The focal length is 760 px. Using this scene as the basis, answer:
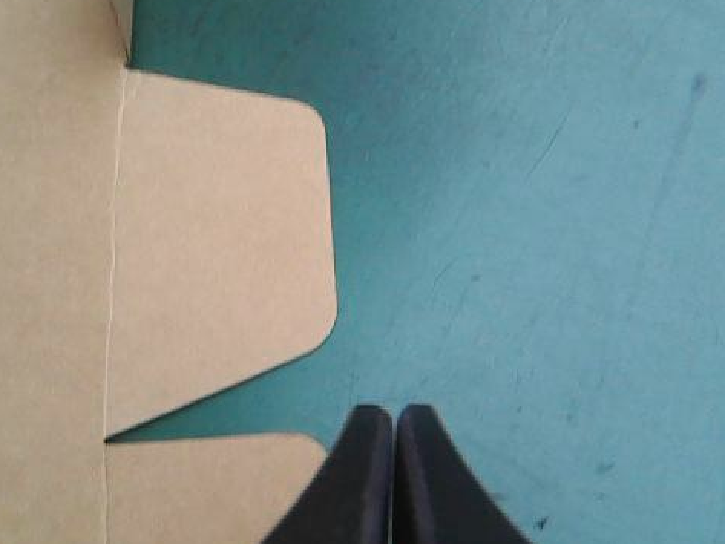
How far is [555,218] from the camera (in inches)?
13.33

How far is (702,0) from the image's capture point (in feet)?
1.22

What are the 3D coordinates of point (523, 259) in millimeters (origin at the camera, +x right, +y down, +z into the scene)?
(71, -5, 333)

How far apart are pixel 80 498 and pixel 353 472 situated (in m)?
0.25

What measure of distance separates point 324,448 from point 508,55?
0.21 metres

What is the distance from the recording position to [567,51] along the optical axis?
14.51 inches

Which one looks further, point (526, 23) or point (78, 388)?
point (526, 23)

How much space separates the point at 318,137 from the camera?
36.2 centimetres

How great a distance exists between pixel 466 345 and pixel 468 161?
0.291 ft

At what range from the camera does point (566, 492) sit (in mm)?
298

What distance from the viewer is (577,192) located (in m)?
0.34

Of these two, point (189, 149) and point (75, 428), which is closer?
point (75, 428)

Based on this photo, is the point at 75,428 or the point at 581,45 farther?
the point at 581,45

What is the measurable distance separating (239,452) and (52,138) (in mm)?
181

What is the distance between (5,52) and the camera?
1.287 ft

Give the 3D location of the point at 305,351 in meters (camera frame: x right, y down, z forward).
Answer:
(-0.024, 0.034, 0.325)

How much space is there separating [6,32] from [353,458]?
378 mm

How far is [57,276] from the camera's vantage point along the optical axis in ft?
1.14

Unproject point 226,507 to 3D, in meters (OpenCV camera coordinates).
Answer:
(-0.054, 0.094, 0.305)

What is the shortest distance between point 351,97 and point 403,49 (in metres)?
0.04

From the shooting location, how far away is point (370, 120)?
36.4 centimetres
